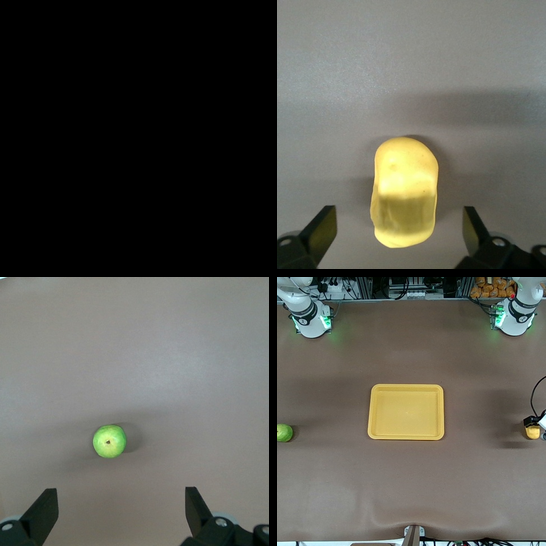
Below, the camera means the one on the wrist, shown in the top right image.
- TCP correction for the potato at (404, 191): 3 mm to the right / 23 mm up.
